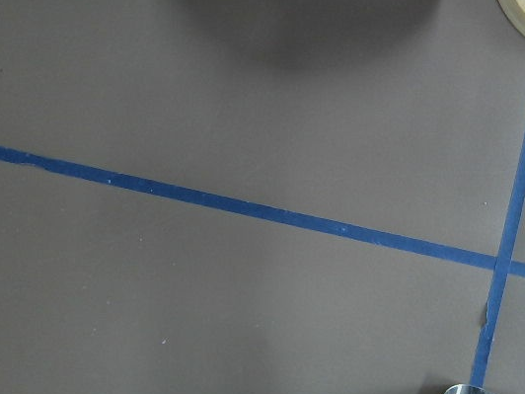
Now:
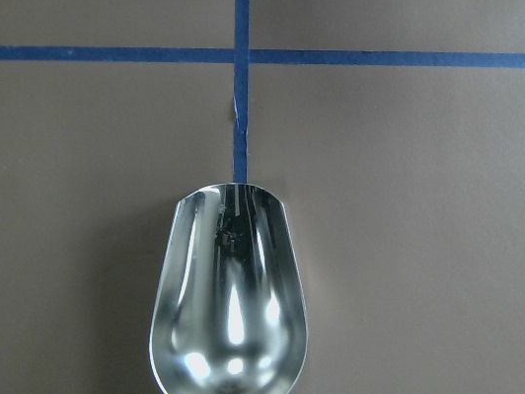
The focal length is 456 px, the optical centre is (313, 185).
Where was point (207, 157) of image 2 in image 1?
[450, 355]
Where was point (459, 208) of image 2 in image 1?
out of view
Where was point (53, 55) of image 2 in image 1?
[327, 228]
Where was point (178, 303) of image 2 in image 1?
out of view
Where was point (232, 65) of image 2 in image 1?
[492, 272]
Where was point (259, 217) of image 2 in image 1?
out of view
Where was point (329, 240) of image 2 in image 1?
out of view
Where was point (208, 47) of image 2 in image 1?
[474, 251]
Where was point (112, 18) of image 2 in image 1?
[390, 204]
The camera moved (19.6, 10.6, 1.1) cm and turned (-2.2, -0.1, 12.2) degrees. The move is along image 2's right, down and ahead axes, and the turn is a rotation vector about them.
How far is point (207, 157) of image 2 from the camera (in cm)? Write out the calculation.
In image 1: (450, 355)
Lens distortion: small
Corrected for the turn = (450, 355) rotated by (2.2, 0.1, -12.2) degrees = (480, 303)
Shift in x = 480 - 207 = 273 px
Pixels from centre = 480 - 313 = 167 px
Depth = (focal length * move right - pixels from centre * move ahead) / shift = (456 * 19.6 - 167 * 1.1) / 273 = (8937.6 - 183.7) / 273 = 8753.9 / 273 = 32.1 cm
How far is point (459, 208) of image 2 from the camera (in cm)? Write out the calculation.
In image 1: out of view, so can't triangulate
Estimated depth ≈ 32.7 cm
